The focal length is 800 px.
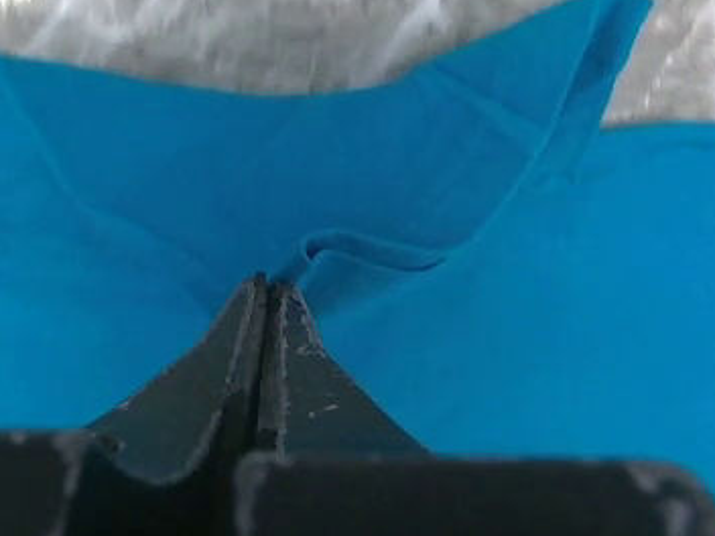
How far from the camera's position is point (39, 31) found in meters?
0.210

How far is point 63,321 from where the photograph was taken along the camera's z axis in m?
0.235

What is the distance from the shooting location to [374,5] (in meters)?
0.242

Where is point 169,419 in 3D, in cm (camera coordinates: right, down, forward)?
(-2.0, 1.6, 8.4)

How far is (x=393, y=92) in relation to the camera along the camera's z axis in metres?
0.250

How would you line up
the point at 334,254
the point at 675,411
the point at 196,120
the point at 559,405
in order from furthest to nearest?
the point at 675,411 > the point at 559,405 > the point at 334,254 > the point at 196,120

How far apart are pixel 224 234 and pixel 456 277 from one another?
8.3 cm

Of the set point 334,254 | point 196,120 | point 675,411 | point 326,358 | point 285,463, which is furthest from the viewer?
point 675,411

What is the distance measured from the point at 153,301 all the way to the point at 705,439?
0.234 meters

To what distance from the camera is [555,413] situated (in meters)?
0.307

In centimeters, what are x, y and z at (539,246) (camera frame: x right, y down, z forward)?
(6.4, -0.8, 28.5)

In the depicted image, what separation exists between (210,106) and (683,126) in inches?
6.84

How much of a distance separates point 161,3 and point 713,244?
0.223 m

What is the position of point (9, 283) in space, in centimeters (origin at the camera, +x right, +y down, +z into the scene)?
(-10.1, 0.5, 22.5)

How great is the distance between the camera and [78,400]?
0.243m

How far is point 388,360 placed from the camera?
11.00 inches

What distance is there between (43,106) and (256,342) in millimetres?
136

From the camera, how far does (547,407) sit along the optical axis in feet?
1.000

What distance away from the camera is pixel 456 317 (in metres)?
0.283

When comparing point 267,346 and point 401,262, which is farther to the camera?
point 401,262

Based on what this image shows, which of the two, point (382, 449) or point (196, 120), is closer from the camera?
point (382, 449)

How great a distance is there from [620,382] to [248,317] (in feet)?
0.748

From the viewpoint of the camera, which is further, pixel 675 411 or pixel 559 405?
pixel 675 411
